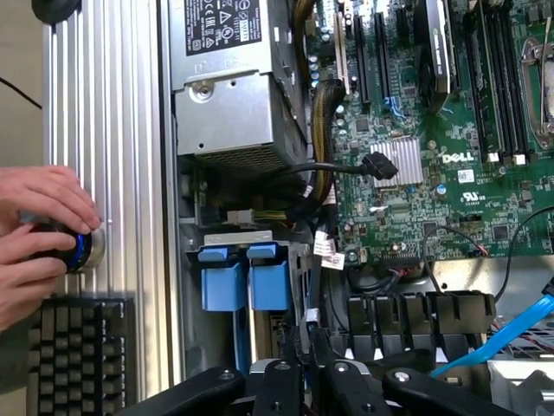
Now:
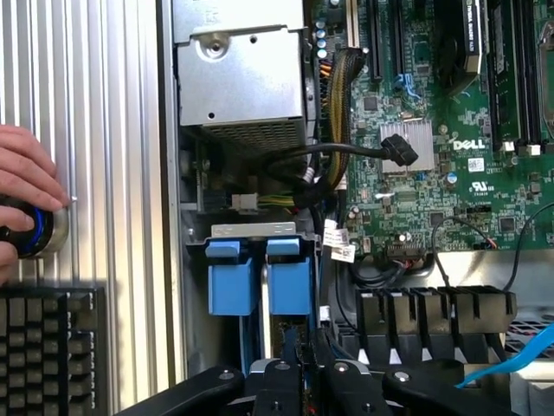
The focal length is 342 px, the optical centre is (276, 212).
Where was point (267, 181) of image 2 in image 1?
[272, 200]
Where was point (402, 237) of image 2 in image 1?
[395, 247]
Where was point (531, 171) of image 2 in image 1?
[522, 179]
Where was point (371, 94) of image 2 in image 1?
[363, 117]
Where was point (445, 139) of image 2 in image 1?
[434, 154]
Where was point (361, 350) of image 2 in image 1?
[348, 349]
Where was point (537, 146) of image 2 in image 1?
[522, 156]
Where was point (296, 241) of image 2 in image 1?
[272, 246]
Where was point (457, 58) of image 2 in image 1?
[430, 81]
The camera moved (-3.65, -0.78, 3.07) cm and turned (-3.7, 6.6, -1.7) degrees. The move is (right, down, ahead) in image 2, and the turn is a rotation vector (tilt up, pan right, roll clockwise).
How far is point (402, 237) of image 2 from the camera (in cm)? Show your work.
Same point in image 1: (395, 247)
Lens distortion: small
With the camera's turn undone = (395, 247) rotated by (3.7, -6.6, 1.7) degrees = (351, 227)
Parallax in x = 351 - 402 = -51 px
Pixels from centre = 351 - 276 = 75 px
Depth = (focal length × move right - pixels from centre × move ahead) / parallax = (342 × (-3.65) - 75 × 3.07) / (-51) = (-1248.3 - 230.25) / (-51) = -1478.55 / (-51) = 29.0 cm
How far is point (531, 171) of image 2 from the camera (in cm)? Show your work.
Same point in image 1: (522, 179)
Lens distortion: small
With the camera's turn undone = (522, 179) rotated by (3.7, -6.6, 1.7) degrees = (469, 166)
Parallax in x = 469 - 531 = -62 px
Pixels from centre = 469 - 276 = 193 px
Depth = (focal length × move right - pixels from centre × move ahead) / parallax = (342 × (-3.65) - 193 × 3.07) / (-62) = (-1248.3 - 592.51) / (-62) = -1840.81 / (-62) = 29.7 cm
